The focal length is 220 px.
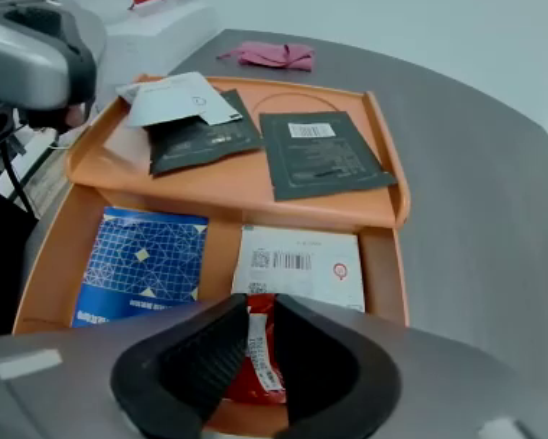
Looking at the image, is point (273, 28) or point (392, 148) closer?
point (392, 148)

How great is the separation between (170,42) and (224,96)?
29.1 cm

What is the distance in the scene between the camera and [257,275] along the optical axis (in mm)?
160

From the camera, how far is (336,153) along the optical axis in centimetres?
14.7

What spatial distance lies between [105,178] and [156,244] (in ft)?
0.212

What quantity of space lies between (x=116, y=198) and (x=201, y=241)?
83mm

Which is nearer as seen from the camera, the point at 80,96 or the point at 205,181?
the point at 80,96

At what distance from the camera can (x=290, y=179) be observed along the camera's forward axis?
0.132 metres

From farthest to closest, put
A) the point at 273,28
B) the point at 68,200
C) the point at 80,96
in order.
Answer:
the point at 273,28 → the point at 68,200 → the point at 80,96

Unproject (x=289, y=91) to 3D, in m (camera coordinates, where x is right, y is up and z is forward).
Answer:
(0.015, 0.120, 0.183)

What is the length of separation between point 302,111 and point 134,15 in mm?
437

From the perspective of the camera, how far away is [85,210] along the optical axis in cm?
14.1

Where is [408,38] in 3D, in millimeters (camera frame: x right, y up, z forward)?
(372, 472, 414)

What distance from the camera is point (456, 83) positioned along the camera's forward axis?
0.445m

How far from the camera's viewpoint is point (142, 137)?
14.4 centimetres

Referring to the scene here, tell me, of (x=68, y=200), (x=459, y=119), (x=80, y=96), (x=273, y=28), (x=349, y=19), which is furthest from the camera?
(x=273, y=28)

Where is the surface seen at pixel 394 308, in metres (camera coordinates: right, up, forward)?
(0.073, -0.055, 0.121)

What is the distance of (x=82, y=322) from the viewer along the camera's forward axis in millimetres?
124

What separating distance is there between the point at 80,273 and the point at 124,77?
1.283 ft

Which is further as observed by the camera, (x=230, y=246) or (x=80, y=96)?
(x=230, y=246)

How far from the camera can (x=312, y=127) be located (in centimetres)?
16.1

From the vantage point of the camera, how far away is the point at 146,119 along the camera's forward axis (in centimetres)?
11.9

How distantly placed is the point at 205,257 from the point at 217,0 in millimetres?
676
